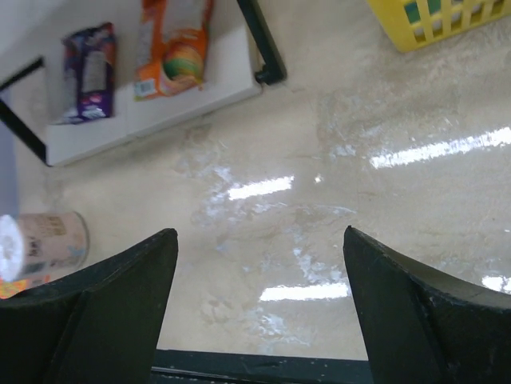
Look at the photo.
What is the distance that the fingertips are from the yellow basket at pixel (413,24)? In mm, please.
~223 mm
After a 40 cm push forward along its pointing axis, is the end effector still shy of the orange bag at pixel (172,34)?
no
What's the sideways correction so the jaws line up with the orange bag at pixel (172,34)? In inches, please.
left by 4.3 in
